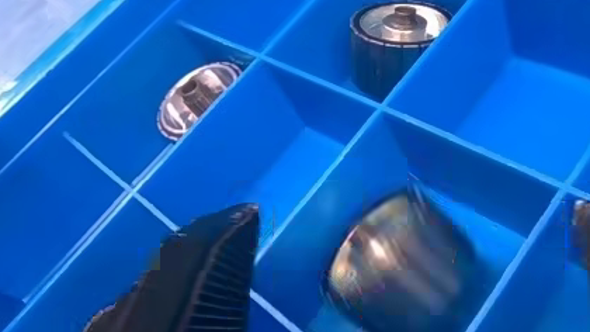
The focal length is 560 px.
Determine the physical width of the shiny silver metal roller. No need to be exact.
My estimate is 3 centimeters.
Quick one: depth of the shiny silver metal roller? No need to be exact.
13 centimeters from the camera.
